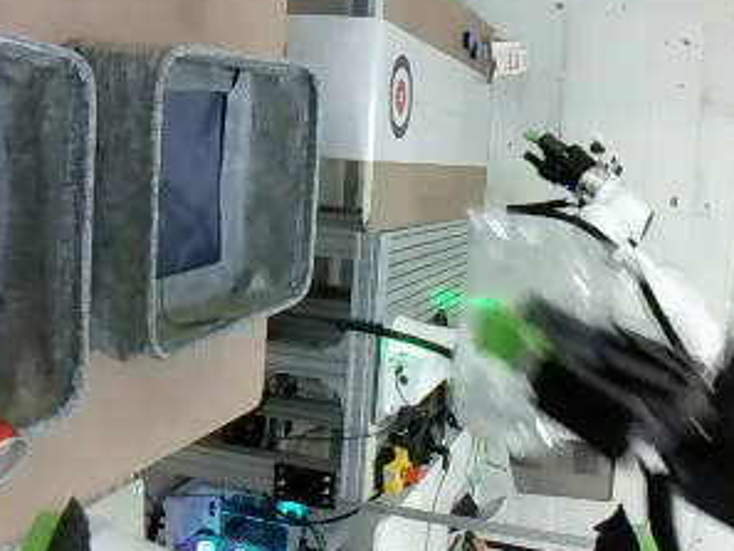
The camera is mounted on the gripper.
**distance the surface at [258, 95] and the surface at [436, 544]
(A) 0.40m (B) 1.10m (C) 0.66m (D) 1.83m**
D

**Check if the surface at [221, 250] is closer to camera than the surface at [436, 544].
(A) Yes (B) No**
A

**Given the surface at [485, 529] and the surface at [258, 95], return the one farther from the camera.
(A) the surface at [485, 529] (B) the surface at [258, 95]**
A

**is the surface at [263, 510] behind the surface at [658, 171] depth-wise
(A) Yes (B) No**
B

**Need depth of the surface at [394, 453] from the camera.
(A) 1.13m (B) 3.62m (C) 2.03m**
C

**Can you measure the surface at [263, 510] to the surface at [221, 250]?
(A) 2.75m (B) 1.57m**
B

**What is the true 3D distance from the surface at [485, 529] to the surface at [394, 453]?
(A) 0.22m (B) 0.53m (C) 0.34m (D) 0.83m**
D

